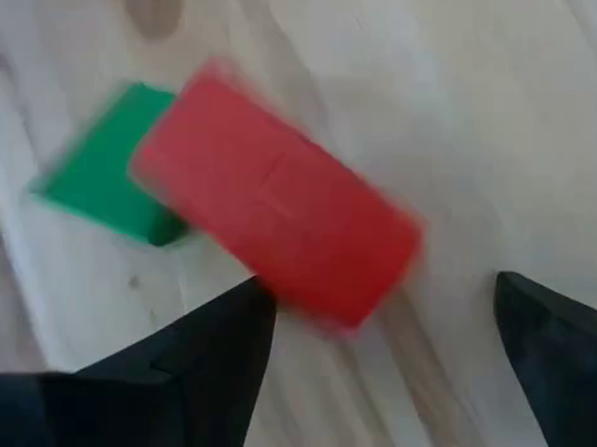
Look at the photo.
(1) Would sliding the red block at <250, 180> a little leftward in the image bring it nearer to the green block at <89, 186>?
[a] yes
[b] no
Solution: a
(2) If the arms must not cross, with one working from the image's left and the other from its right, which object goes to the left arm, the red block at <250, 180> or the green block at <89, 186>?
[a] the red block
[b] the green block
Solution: b
